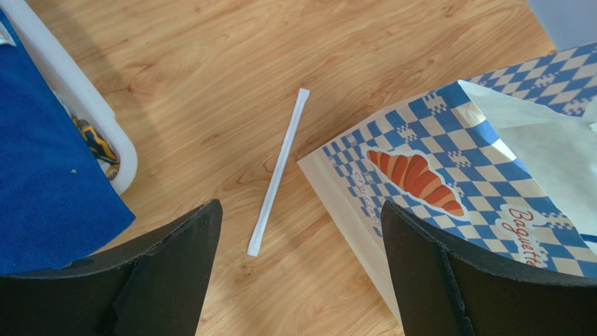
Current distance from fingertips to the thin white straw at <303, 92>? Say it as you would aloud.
Thirty-one centimetres.
